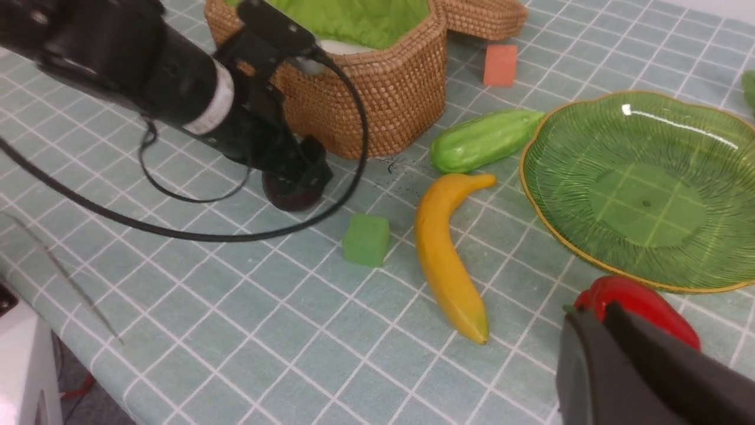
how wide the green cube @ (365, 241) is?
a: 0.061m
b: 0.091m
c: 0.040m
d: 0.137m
c: 0.040m
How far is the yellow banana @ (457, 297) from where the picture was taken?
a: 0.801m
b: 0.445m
b: 0.445m
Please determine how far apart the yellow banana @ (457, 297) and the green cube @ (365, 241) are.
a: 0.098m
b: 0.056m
a: 0.098m
